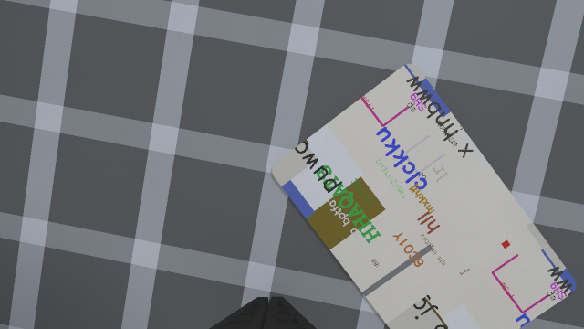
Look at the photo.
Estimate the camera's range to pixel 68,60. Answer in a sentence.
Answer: It's 131 millimetres away.
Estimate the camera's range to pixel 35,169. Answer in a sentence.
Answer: It's 135 millimetres away.
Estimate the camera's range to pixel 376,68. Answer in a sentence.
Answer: It's 127 millimetres away.
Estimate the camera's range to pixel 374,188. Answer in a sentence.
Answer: It's 129 millimetres away.
